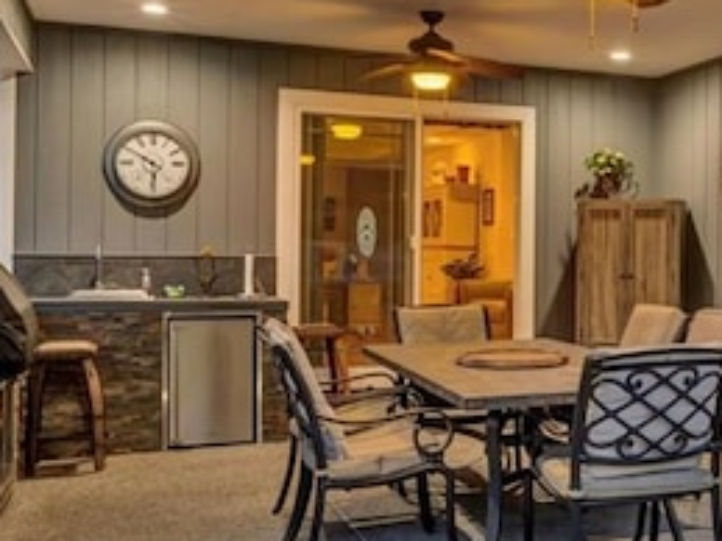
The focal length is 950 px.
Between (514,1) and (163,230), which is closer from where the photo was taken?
(514,1)

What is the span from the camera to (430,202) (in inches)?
355

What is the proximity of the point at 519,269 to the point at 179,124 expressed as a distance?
8.44ft

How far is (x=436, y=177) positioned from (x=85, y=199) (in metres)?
3.80

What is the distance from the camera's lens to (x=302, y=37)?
6384mm

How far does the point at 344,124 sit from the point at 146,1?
161cm

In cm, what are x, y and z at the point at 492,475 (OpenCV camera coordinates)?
(46, 71, 331)

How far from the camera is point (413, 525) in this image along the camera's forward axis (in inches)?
157

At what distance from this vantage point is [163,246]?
21.4 ft

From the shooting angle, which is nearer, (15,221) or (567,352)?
(567,352)

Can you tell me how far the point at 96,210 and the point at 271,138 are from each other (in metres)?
1.17

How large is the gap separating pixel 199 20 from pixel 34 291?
1933 mm

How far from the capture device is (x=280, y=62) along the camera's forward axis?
6.63m

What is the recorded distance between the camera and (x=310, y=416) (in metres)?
3.40

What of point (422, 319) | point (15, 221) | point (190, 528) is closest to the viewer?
point (190, 528)

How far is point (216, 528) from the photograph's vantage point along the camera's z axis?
4129 millimetres

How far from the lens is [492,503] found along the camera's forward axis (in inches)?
130

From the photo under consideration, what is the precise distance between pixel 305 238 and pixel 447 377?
129 inches

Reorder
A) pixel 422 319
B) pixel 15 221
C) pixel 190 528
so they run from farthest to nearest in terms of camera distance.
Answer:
pixel 15 221 → pixel 422 319 → pixel 190 528

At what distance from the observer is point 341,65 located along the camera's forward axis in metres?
6.71

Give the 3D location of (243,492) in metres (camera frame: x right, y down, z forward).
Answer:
(-0.52, 1.03, 4.73)

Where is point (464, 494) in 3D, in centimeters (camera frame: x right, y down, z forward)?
(49, 104, 447)

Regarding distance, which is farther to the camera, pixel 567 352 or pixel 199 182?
pixel 199 182
